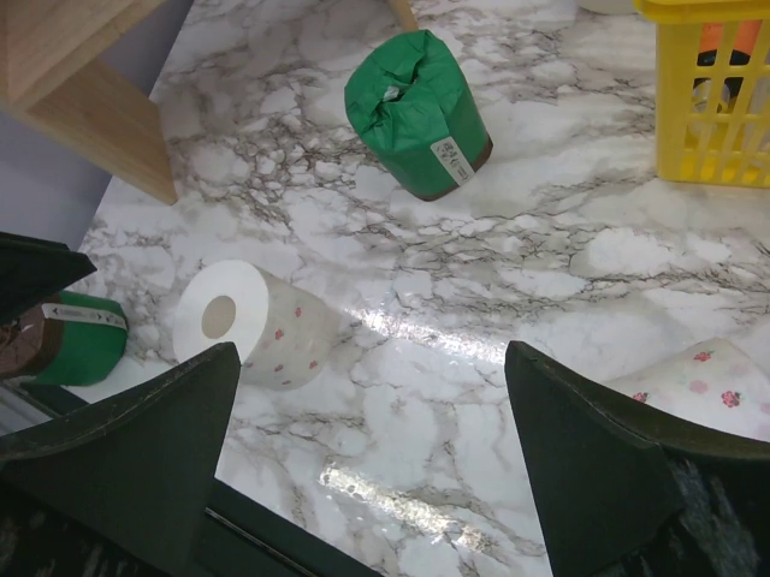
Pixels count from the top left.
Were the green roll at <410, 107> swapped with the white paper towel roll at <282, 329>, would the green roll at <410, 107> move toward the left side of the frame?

Yes.

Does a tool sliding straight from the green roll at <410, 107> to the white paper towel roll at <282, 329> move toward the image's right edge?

No.

